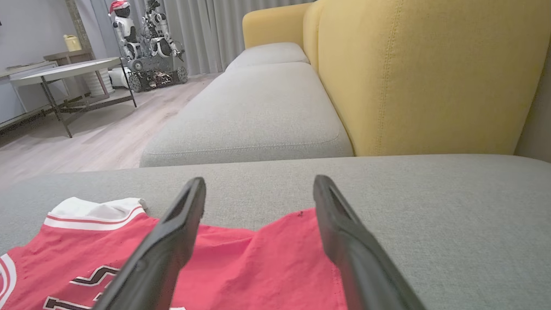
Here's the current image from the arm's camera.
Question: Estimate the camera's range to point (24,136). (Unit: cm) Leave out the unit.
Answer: 203.1

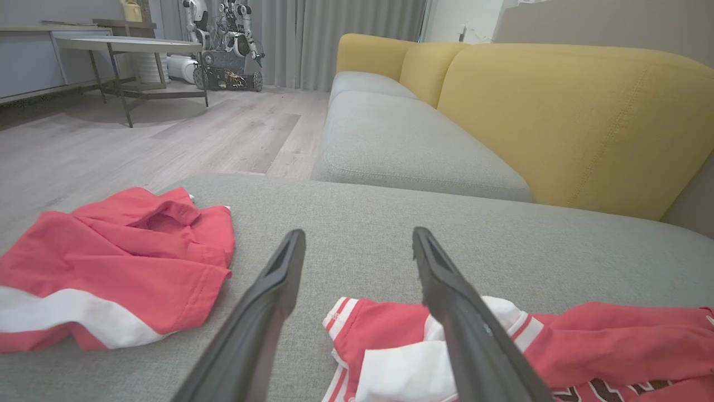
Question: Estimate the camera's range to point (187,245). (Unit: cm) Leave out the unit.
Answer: 25.0

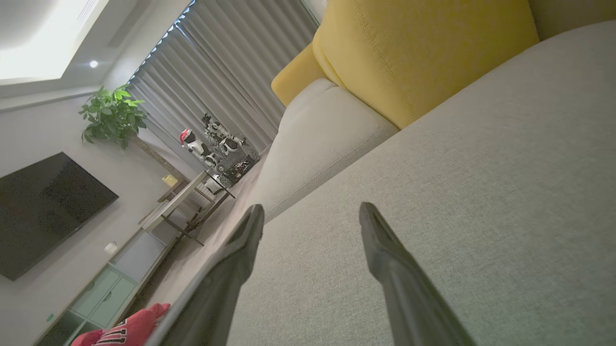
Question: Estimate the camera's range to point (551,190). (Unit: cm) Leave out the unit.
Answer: 17.9

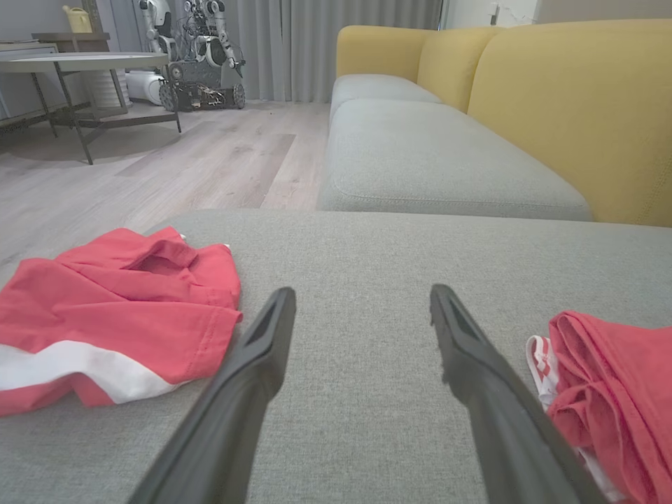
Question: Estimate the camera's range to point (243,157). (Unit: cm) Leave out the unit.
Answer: 193.9

